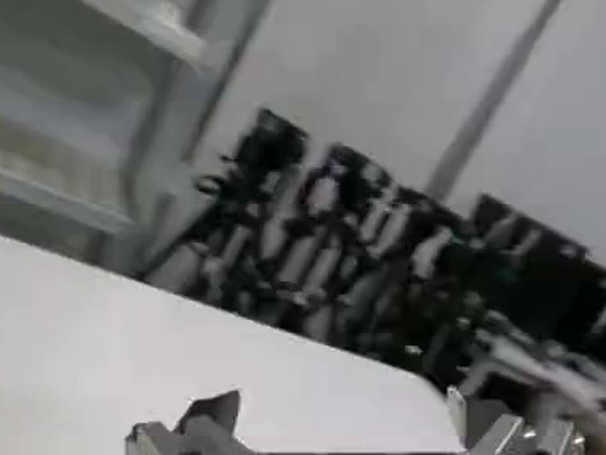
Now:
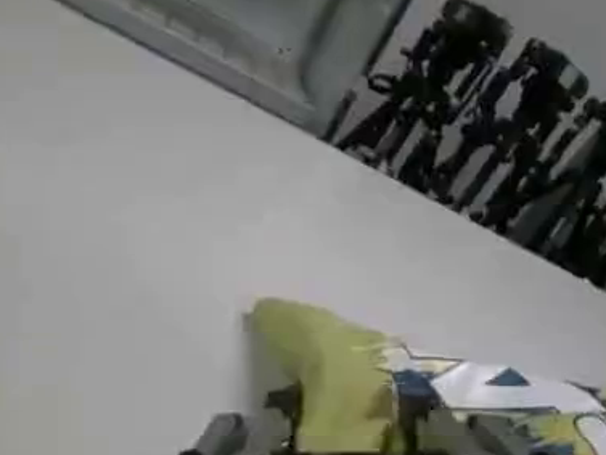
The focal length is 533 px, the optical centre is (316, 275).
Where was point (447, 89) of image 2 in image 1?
[265, 188]
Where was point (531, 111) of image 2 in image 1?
[344, 202]
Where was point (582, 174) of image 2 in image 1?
[400, 250]
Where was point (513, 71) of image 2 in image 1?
[324, 170]
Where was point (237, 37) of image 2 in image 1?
[55, 151]
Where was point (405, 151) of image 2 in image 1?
[234, 248]
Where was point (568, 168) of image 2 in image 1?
[389, 244]
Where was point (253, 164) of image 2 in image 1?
[20, 323]
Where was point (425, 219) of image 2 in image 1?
[216, 337]
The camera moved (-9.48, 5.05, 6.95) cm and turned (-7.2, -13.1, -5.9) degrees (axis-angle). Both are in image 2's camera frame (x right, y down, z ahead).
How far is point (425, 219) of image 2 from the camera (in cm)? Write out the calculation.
Match in image 1: (216, 337)
Lens distortion: small
Corrected for the turn = (216, 337) rotated by (7.2, 13.1, 5.9) degrees = (337, 265)
Shift in x = 337 − 425 = -88 px
Pixels from centre = 337 − 316 = 21 px
Depth = (focal length × move right − pixels from centre × move ahead) / shift = (533 × (-9.48) − 21 × 6.95) / (-88) = (-5052.84 − 145.95) / (-88) = -5198.79 / (-88) = 59.1 cm
